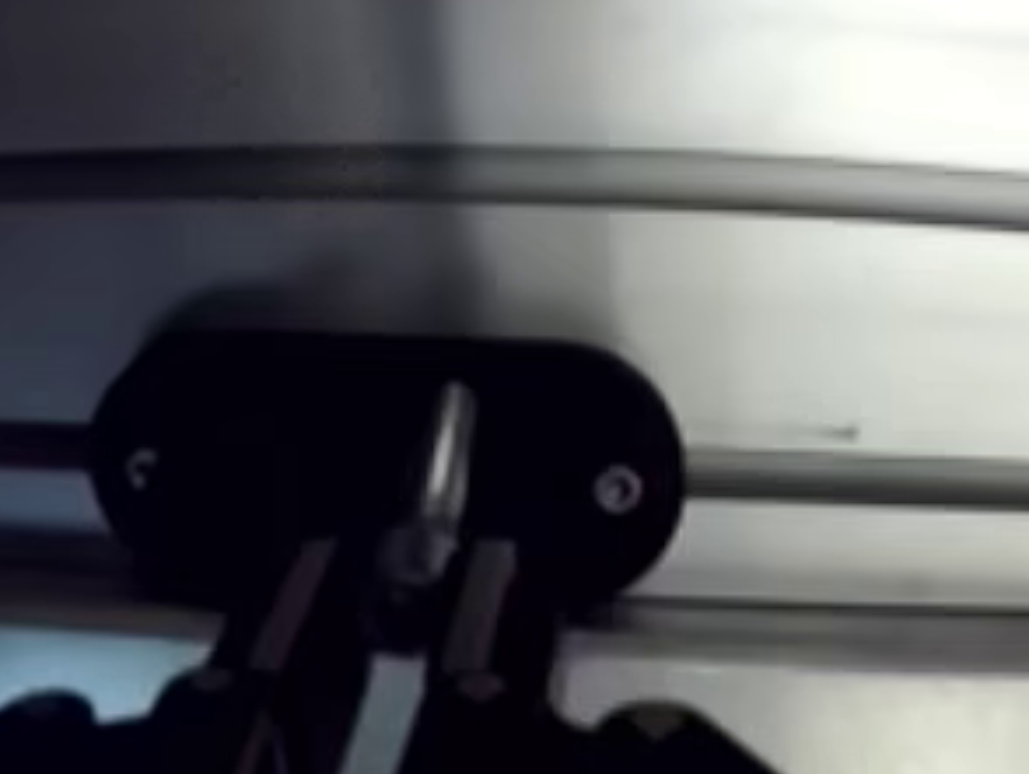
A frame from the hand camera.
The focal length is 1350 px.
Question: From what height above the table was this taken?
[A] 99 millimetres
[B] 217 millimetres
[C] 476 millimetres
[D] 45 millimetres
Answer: B

